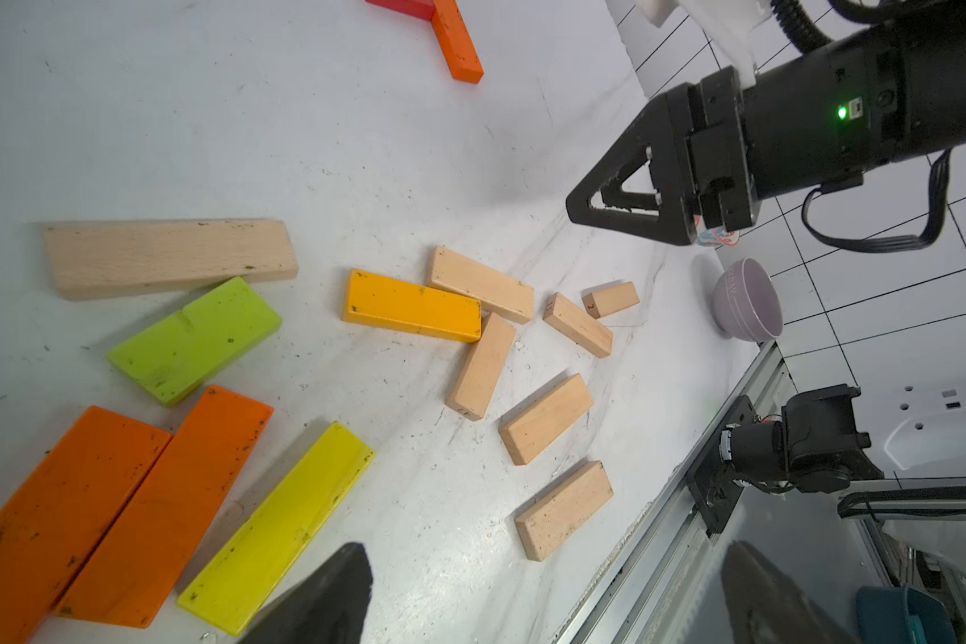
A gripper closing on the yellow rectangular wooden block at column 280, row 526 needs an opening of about 29 mm.
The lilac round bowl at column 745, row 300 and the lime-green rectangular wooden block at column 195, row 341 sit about 542 mm from each other.
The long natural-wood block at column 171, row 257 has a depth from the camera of 184 mm.
